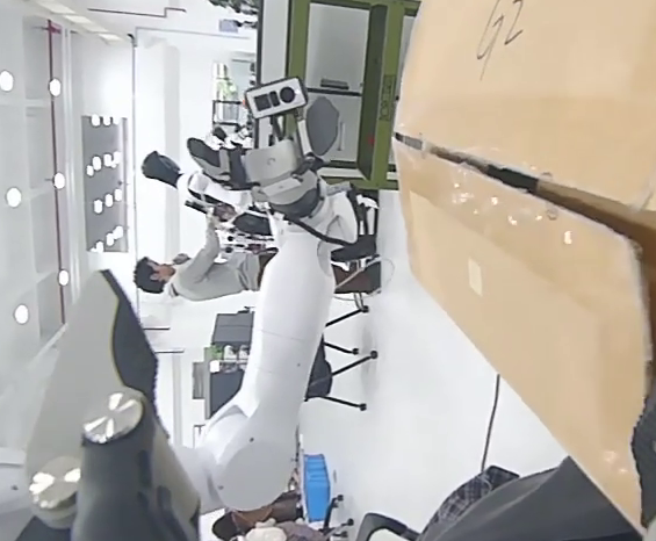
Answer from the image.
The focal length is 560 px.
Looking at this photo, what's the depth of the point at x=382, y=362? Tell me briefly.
In camera coordinates, the point at x=382, y=362 has a depth of 141 inches.

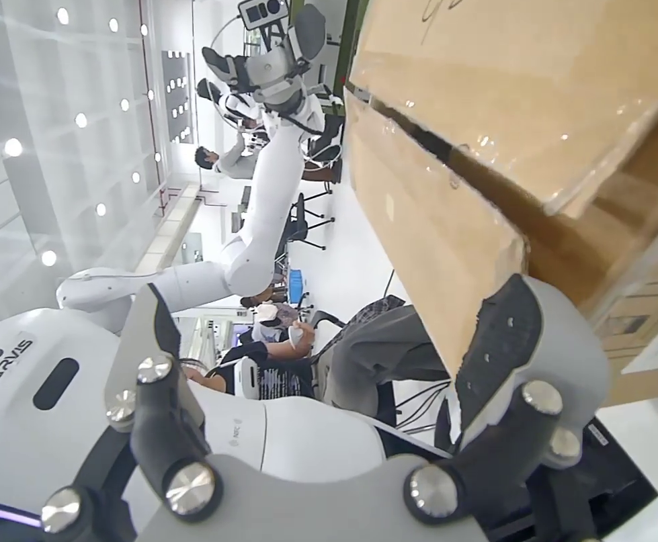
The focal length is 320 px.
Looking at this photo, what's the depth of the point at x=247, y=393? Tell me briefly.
In camera coordinates, the point at x=247, y=393 has a depth of 42 inches.

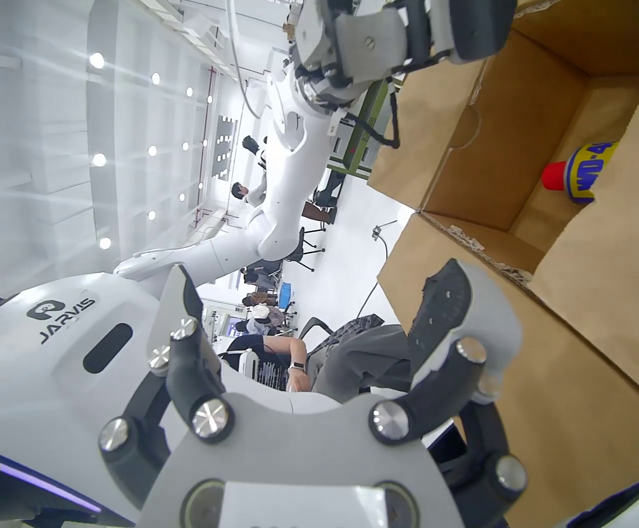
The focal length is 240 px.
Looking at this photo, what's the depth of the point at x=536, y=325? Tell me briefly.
In camera coordinates, the point at x=536, y=325 has a depth of 6 inches.

